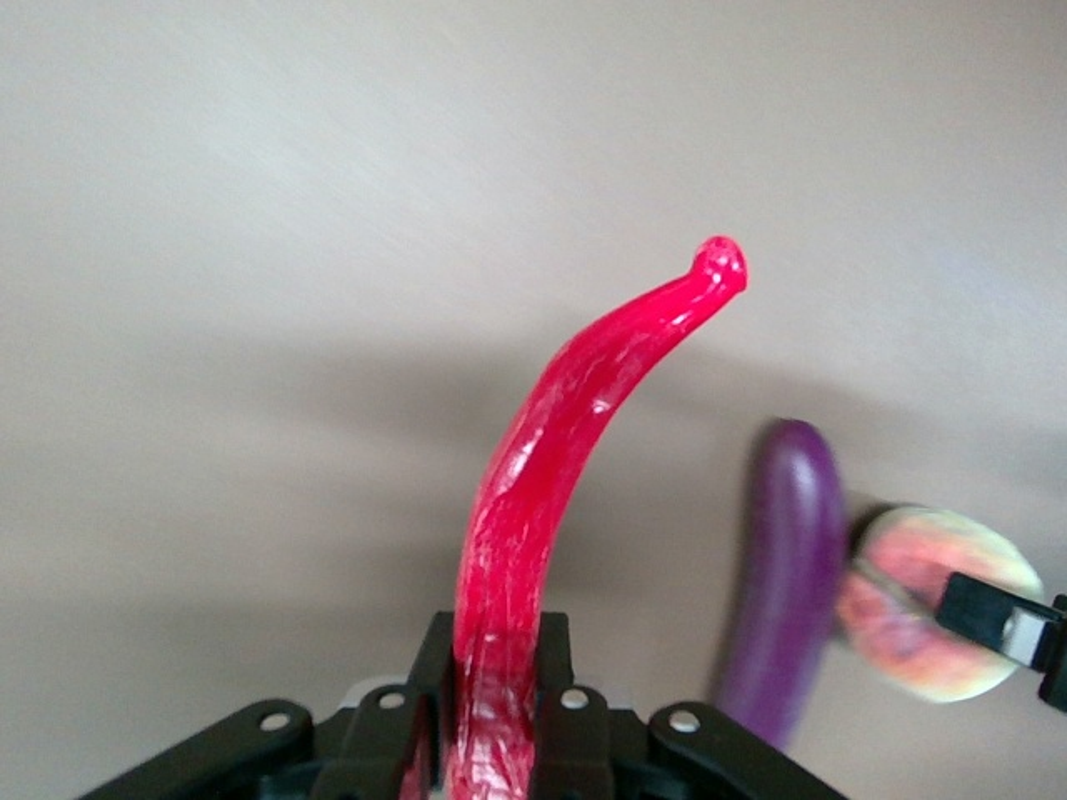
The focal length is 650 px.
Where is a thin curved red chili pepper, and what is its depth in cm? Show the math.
Location: (539, 459)
Edge pixels: (450, 760), (653, 290)
Size in pixels = sqrt((653 - 450)^2 + (760 - 290)^2) = 512 px
Physical size ≈ 10.8 cm
Distance = focal length * physical size / size in pixels = 650 * 10.8 / 512 = 13.7 cm
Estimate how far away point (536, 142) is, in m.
0.248
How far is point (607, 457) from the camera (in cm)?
28.0
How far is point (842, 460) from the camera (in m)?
0.301
